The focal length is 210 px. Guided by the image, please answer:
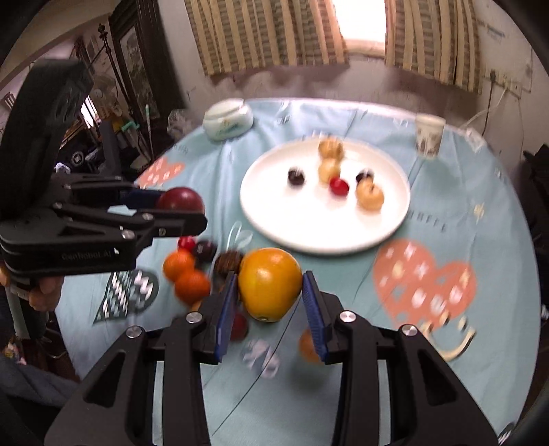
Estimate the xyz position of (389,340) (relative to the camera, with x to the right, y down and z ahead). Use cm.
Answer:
(4.6, 4.5, 6.4)

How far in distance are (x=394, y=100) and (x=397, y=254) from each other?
0.963 metres

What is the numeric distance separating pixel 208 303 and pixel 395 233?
0.250 metres

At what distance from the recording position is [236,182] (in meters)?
0.378

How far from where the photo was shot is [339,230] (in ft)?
0.873

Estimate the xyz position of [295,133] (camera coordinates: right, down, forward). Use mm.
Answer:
(57, -213, 463)

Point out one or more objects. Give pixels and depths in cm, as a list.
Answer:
- yellow-orange fruit (269,283): 10.4 cm

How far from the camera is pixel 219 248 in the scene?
0.287 metres

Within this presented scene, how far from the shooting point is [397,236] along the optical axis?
24.3cm

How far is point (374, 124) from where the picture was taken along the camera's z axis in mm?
440

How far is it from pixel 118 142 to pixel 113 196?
3.345 m

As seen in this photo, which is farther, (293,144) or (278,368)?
(293,144)

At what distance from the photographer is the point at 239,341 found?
20.3cm

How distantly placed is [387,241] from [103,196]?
0.306m

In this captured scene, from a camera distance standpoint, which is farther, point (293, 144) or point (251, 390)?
point (293, 144)

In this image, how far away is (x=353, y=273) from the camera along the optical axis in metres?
0.226

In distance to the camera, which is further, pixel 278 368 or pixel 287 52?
pixel 287 52

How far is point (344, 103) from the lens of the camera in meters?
0.543
